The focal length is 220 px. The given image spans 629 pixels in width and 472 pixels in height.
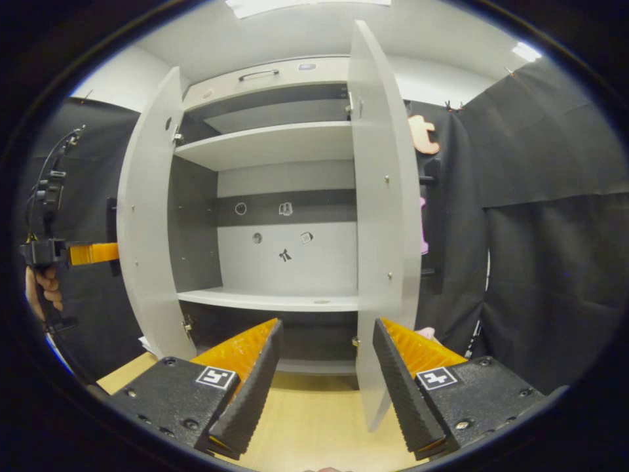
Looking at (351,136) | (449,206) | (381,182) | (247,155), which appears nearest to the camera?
(381,182)

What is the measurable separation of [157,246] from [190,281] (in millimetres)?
181

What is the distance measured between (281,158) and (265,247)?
0.343m

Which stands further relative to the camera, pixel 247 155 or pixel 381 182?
pixel 247 155

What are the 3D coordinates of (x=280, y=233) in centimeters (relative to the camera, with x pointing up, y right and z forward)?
(0.9, -11.8, 71.2)

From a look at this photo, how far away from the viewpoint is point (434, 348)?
8.6cm

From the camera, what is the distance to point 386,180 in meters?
0.180

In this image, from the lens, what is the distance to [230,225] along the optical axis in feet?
2.376

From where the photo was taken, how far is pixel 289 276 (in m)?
0.720

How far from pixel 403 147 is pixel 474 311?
1.242 meters

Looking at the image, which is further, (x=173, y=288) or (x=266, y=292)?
(x=266, y=292)

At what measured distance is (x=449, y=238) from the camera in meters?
0.870

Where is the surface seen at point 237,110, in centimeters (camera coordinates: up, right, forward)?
(44.2, -24.6, 51.2)

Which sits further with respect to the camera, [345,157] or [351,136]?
[345,157]

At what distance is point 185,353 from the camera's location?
424 mm

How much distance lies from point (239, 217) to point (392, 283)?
0.652 metres

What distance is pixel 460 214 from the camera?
2.811ft

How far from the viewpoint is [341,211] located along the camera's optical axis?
679 millimetres

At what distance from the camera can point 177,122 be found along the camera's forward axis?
416mm

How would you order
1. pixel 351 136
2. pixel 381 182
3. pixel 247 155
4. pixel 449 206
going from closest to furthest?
pixel 381 182
pixel 351 136
pixel 247 155
pixel 449 206

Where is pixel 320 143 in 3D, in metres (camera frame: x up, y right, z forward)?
(0.279, 0.013, 0.507)

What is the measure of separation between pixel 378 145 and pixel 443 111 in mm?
1214

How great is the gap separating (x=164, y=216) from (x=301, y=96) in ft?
1.708
